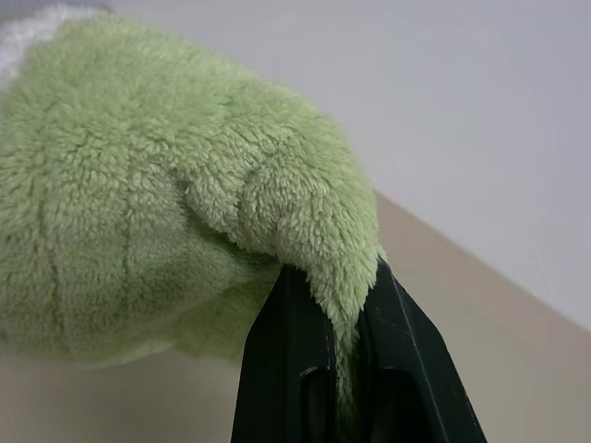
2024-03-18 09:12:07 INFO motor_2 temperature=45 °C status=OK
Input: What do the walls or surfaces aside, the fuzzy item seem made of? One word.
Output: Fabric
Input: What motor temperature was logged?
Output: 45 °C
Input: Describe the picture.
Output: A black gripper pinches a fluffy light green cloth in front of a plain pale background.
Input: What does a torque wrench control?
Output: How tightly a fastener is turned
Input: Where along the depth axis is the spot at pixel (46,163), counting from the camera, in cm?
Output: 7.1 cm.
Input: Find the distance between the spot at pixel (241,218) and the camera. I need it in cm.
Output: 7.7 cm.
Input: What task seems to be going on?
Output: A soft cloth is being held or moved by a gripper.
